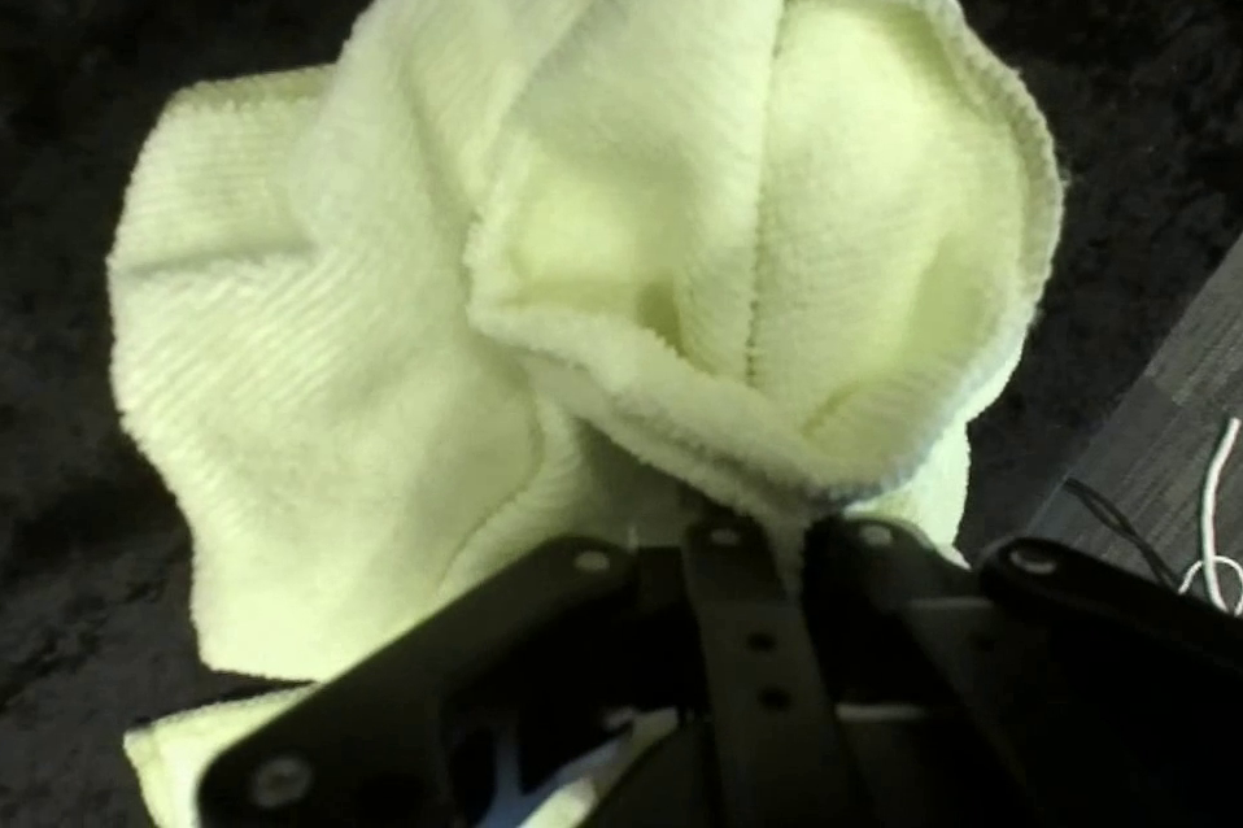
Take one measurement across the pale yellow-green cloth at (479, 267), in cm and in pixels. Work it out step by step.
Actual span ≈ 14.3 cm
Edge pixels: (115, 348), (1048, 141)
Apparent span = √((1048 - 115)² + (348 - 141)²) = 956 px
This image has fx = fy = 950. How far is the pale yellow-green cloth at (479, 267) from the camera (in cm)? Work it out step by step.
Depth = focal length · actual span / apparent span = 950 · 14.3 / 956 = 14.2 cm
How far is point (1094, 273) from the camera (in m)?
0.208
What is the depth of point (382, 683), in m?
0.097
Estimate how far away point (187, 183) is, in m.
0.149
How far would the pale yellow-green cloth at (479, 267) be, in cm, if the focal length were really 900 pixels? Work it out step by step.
Depth = focal length · actual span / apparent span = 900 · 14.3 / 956 = 13.5 cm
